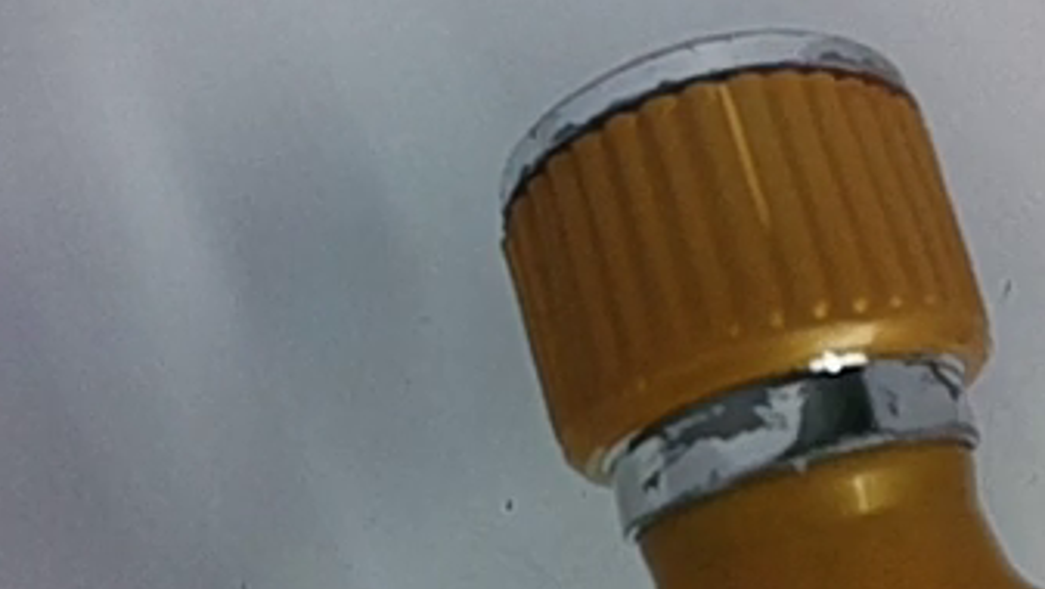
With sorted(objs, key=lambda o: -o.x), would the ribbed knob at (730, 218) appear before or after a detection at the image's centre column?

Before

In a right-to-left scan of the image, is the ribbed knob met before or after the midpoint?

Before

